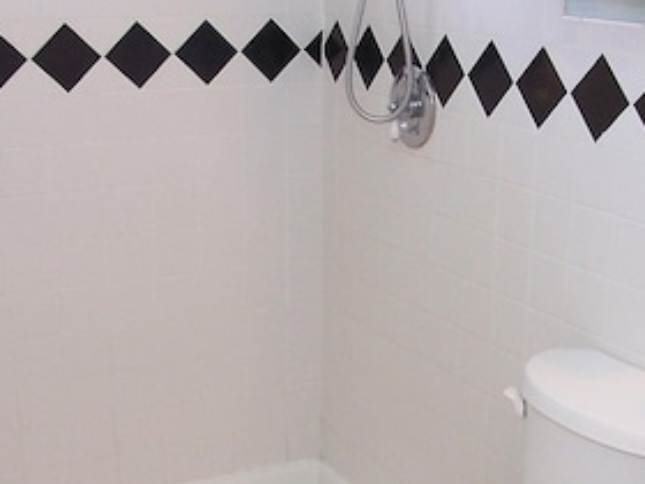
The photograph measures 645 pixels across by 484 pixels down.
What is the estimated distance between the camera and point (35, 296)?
2.71 metres

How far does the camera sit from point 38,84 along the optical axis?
8.54ft

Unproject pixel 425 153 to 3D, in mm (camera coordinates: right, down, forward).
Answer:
(204, -175, 2476)

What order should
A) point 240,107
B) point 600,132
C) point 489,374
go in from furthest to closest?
point 240,107 > point 489,374 > point 600,132

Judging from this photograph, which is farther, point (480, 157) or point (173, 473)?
point (173, 473)

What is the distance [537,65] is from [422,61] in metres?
0.38

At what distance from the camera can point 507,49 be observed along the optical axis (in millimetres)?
2192

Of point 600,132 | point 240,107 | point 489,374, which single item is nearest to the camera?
point 600,132

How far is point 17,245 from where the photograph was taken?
2.67 m

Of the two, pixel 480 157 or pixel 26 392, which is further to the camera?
pixel 26 392

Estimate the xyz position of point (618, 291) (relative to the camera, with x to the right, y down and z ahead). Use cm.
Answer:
(48, 8, 198)

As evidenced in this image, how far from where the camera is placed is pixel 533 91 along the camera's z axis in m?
2.13

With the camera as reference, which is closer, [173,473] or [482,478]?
[482,478]

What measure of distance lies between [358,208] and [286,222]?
21cm

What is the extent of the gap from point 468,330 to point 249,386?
744 mm

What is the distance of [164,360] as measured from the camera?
113 inches

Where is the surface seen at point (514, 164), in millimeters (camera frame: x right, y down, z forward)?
(343, -137, 2209)

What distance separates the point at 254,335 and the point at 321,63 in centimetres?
65

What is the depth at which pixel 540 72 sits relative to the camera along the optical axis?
2109 millimetres

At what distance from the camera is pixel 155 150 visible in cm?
274

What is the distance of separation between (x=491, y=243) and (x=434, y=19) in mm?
448

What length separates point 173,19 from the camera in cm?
269

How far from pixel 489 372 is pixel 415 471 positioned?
40 centimetres
